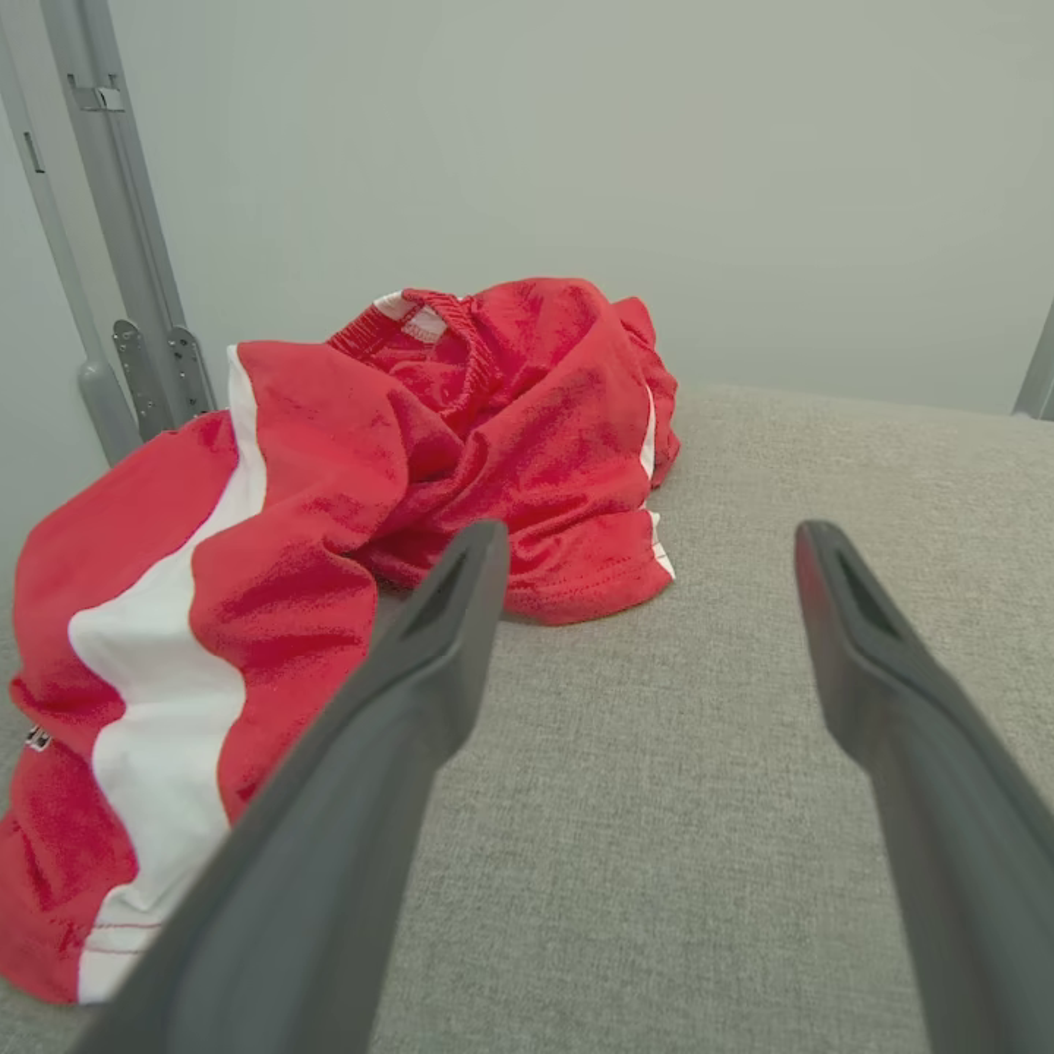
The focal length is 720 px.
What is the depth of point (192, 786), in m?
0.17
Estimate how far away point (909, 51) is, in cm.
61.5
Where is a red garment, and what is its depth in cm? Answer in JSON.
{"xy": [261, 568], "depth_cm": 19.2}
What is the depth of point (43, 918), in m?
0.16
